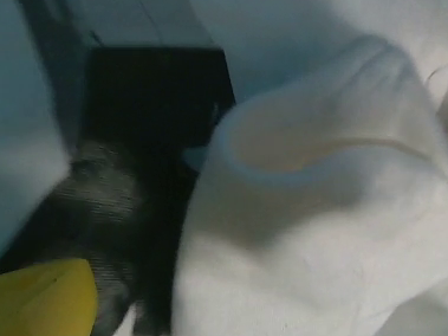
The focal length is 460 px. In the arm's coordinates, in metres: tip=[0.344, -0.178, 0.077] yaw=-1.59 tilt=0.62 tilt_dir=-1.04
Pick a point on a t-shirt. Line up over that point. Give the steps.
T-shirt: pixel (355, 187)
Spot straight below the gripper: (252, 252)
Offset right in the image ≈ 0.024 m
Offset up in the image ≈ 0.014 m
Image right, in the arm's axes = (cos(yaw), sin(yaw)) = (cos(-1.59), sin(-1.59)) = (-0.019, -1.000)
Image up, in the arm's axes = (-sin(yaw), cos(yaw)) = (1.000, -0.019)
Move = offset right · image right + offset up · image up = 0.024 · (-0.019, -1.000) + 0.014 · (1.000, -0.019) = (0.014, -0.024) m
Target = tip + move = (0.344, -0.178) + (0.014, -0.024) = (0.358, -0.202) m
Distance to move = √(0.014² + (-0.024)²) = 0.028 m
Already lined up (within 0.02 m)? 0.028 ≥ 0.02, so no
